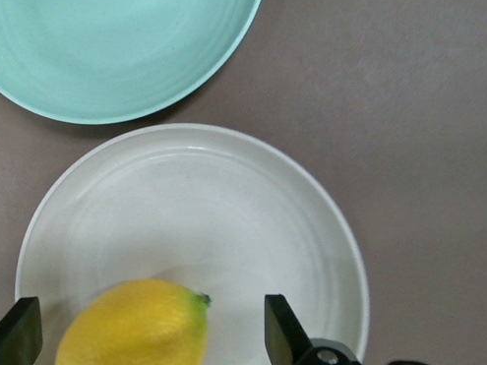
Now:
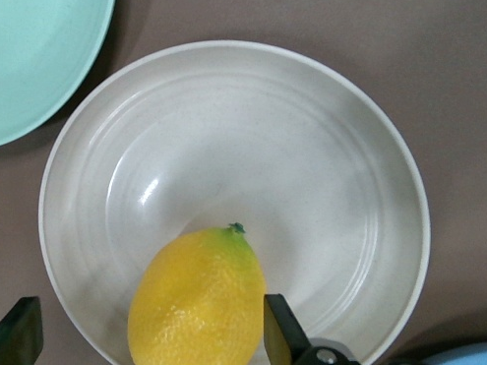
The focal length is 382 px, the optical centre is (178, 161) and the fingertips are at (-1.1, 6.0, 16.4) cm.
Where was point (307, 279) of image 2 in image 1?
out of view
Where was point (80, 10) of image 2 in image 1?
[179, 56]
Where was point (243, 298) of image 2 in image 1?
[184, 361]
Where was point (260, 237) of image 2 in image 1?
[216, 314]
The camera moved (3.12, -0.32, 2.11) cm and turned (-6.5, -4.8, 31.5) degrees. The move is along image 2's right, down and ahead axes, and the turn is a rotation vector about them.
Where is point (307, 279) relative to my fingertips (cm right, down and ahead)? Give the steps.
In image 1: out of view, so can't triangulate
Depth ≈ 20.1 cm
Right of the camera = (x - centre x) · depth / focal length = (307 - 178) · 20.1 / 382 = 6.8 cm
Down from the camera = (y - centre y) · depth / focal length = (279 - 161) · 20.1 / 382 = 6.2 cm
From the fingertips = (right, down, depth) - fingertips = (6.8, 6.2, 20.1) - (-1.1, 6.0, 16.4) = (7.9, 0.2, 3.7) cm
Is that point where the fingertips would close? no
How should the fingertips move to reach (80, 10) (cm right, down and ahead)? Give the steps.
In image 1: (179, 56)
Lens distortion: small
Corrected for the turn = (179, 56) rotated by (6.5, 4.8, -31.5) degrees = (141, 17)
Parallax in x = 141 - 80 = 61 px
Pixels from centre = 141 - 178 = -37 px
Depth = (focal length · move right - pixels from centre · move ahead) / parallax = (382 · 3.12 - (-37) · 2.11) / 61 = (1191.84 - (-78.07)) / 61 = 1269.91 / 61 = 20.8 cm
Right of the camera = (x - centre x) · depth / focal length = (80 - 178) · 20.8 / 382 = -5.3 cm
Down from the camera = (y - centre y) · depth / focal length = (10 - 161) · 20.8 / 382 = -8.2 cm
From the fingertips = (right, down, depth) - fingertips = (-5.3, -8.2, 20.8) - (-1.1, 6.0, 16.4) = (-4.2, -14.2, 4.4) cm
Is that point where the fingertips would close? no
